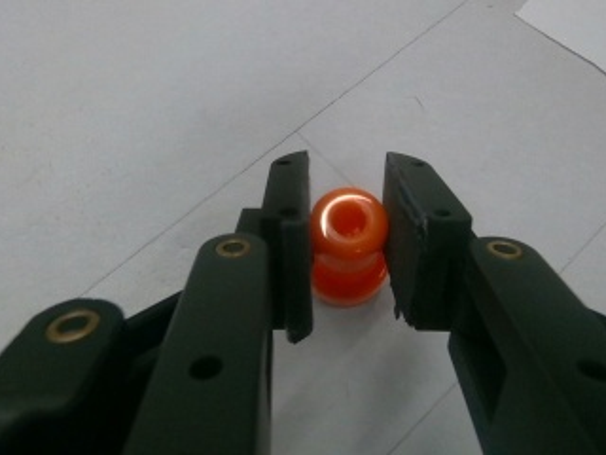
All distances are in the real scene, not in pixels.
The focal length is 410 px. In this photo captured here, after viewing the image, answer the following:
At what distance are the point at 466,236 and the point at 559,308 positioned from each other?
0.023 meters

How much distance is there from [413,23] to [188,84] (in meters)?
0.089

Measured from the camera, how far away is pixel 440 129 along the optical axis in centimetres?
13.9

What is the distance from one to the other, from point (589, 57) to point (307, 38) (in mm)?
104

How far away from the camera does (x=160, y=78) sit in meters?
0.157

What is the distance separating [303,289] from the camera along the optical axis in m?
0.085

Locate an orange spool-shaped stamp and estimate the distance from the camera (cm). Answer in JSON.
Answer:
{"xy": [347, 245], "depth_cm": 10.0}

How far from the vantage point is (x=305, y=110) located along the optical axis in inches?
5.76

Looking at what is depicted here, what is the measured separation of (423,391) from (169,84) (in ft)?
0.446

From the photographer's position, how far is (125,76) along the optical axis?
158 mm

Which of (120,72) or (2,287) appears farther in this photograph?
(120,72)

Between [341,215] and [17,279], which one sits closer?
[341,215]

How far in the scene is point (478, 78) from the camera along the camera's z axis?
14.6cm

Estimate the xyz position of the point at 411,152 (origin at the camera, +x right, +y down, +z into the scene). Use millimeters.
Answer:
(37, -25, 137)

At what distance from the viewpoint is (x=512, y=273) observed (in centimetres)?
6.9

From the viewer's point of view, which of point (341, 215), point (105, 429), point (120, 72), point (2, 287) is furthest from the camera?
point (120, 72)

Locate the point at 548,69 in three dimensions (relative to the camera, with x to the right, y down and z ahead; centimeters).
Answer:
(8.9, -5.7, 14.5)

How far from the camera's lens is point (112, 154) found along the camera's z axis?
0.478ft
